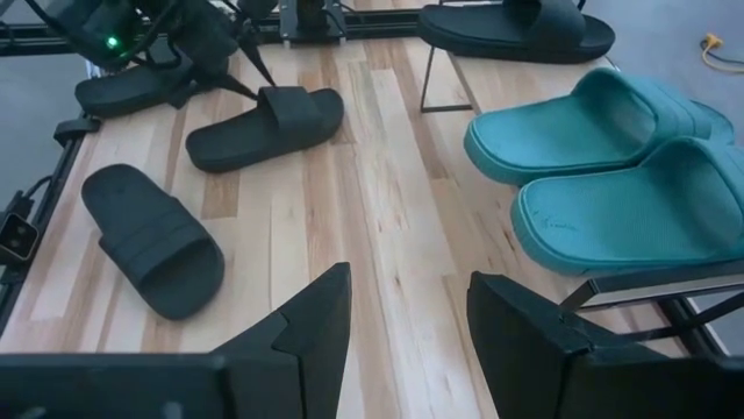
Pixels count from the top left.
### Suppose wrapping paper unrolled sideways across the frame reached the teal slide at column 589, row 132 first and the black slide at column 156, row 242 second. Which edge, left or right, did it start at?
Right

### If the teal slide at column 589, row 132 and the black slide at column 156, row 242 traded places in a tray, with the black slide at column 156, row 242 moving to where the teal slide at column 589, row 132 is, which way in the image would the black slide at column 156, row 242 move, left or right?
Right

